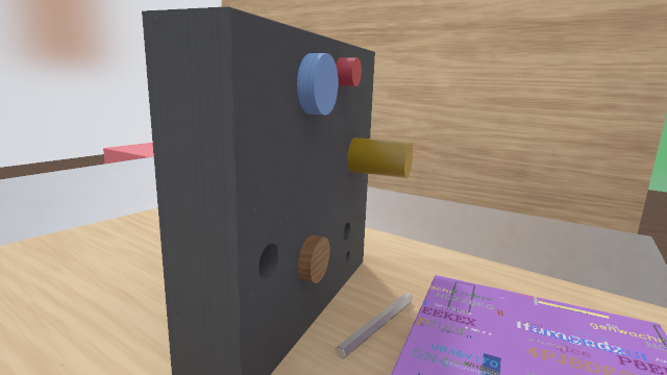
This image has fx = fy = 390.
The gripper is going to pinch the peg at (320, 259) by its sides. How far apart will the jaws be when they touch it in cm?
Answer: about 3 cm
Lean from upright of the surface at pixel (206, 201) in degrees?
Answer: about 0 deg
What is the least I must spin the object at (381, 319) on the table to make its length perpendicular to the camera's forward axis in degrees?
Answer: about 51 deg
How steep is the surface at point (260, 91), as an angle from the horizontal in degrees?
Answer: about 90 deg
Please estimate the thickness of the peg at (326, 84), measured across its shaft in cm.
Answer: about 3 cm
